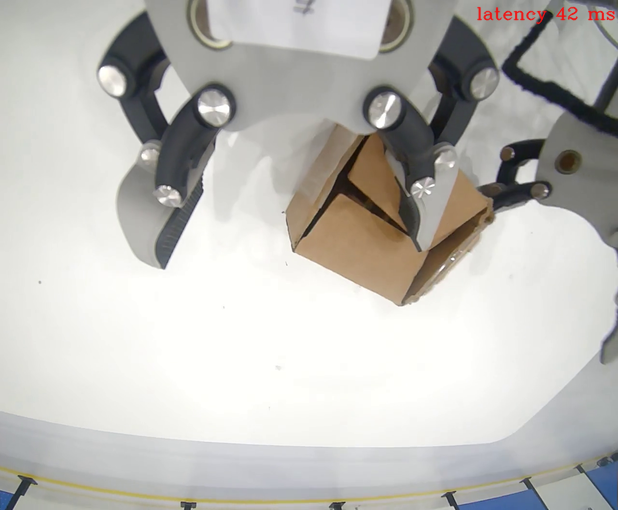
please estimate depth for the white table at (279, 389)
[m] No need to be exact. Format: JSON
{"result_m": 0.30}

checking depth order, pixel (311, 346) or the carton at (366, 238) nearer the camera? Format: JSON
{"result": "carton at (366, 238)"}

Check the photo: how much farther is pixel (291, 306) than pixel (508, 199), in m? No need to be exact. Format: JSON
{"result_m": 0.10}

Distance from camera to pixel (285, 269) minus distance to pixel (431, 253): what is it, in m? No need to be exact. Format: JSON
{"result_m": 0.08}

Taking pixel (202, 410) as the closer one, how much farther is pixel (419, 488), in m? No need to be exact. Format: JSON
{"result_m": 2.04}

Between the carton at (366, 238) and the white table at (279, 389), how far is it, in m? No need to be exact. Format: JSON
{"result_m": 0.25}

